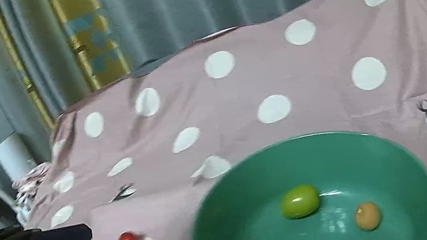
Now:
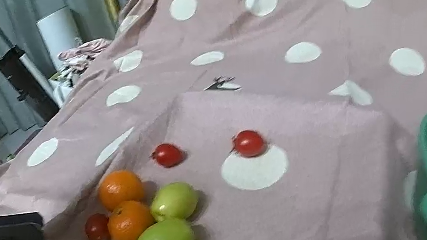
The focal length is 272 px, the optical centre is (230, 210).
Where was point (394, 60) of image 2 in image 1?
[261, 113]
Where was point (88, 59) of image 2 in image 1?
[37, 184]
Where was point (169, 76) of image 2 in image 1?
[92, 191]
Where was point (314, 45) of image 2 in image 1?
[193, 128]
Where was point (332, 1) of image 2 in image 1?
[202, 80]
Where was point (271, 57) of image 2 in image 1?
[163, 151]
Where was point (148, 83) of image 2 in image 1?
[78, 201]
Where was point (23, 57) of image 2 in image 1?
out of view
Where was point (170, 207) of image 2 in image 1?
out of view
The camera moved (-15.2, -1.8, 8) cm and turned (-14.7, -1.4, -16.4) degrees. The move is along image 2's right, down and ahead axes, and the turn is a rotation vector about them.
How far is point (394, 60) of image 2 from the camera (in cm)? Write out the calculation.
Same point in image 1: (261, 113)
Lens distortion: too large to triangulate
Depth: about 37.2 cm
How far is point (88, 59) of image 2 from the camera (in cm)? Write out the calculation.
Same point in image 1: (37, 184)
Lens distortion: too large to triangulate
Depth: about 63.0 cm
